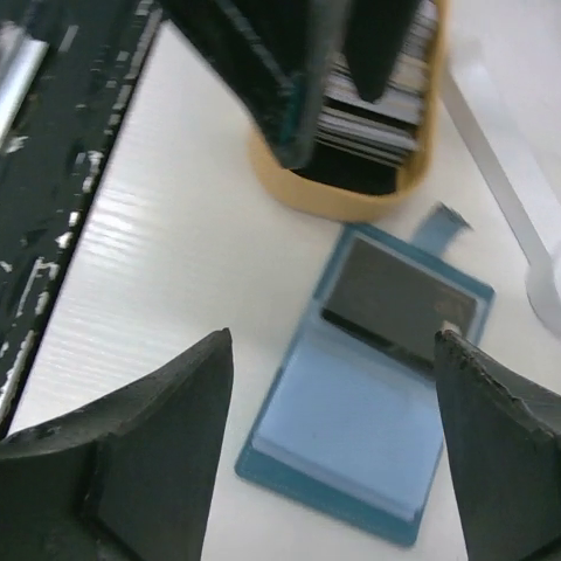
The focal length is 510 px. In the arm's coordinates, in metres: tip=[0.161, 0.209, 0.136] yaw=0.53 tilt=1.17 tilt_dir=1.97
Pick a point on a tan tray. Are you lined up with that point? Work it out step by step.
Tan tray: pixel (313, 198)
Where the gripper would land, going straight down: (259, 375)
Offset right in the picture ≈ 0.022 m
Offset up in the picture ≈ 0.096 m
Picture right, in the arm's axes = (cos(yaw), sin(yaw)) = (cos(0.53), sin(0.53)) = (0.863, 0.506)
Picture up, in the arm's axes = (-sin(yaw), cos(yaw)) = (-0.506, 0.863)
Move = offset right × picture right + offset up × picture up = 0.022 × (0.863, 0.506) + 0.096 × (-0.506, 0.863) = (-0.030, 0.094) m
New position = tip + move = (0.161, 0.209) + (-0.030, 0.094) = (0.131, 0.303) m
Length of the move = √((-0.030)² + 0.094²) = 0.099 m
Lined up (within 0.02 m)? 0.099 ≥ 0.02, so no
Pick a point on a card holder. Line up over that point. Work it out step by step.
Card holder: pixel (341, 450)
Where the gripper would land, going straight down: (259, 375)
Offset right in the picture ≈ 0.042 m
Offset up in the picture ≈ -0.039 m
Picture right, in the arm's axes = (cos(yaw), sin(yaw)) = (cos(0.53), sin(0.53)) = (0.863, 0.506)
Picture up, in the arm's axes = (-sin(yaw), cos(yaw)) = (-0.506, 0.863)
Move = offset right × picture right + offset up × picture up = 0.042 × (0.863, 0.506) + (-0.039) × (-0.506, 0.863) = (0.056, -0.012) m
New position = tip + move = (0.161, 0.209) + (0.056, -0.012) = (0.217, 0.197) m
Length of the move = √(0.056² + (-0.012)²) = 0.057 m
Lined up already (within 0.02 m)? 0.057 ≥ 0.02, so no
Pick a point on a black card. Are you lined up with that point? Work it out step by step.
Black card: pixel (393, 304)
Where the gripper would land, going straight down: (259, 375)
Offset right in the picture ≈ 0.075 m
Offset up in the picture ≈ 0.042 m
Picture right, in the arm's axes = (cos(yaw), sin(yaw)) = (cos(0.53), sin(0.53)) = (0.863, 0.506)
Picture up, in the arm's axes = (-sin(yaw), cos(yaw)) = (-0.506, 0.863)
Move = offset right × picture right + offset up × picture up = 0.075 × (0.863, 0.506) + 0.042 × (-0.506, 0.863) = (0.043, 0.074) m
New position = tip + move = (0.161, 0.209) + (0.043, 0.074) = (0.204, 0.283) m
Length of the move = √(0.043² + 0.074²) = 0.086 m
Lined up (within 0.02 m)? 0.086 ≥ 0.02, so no
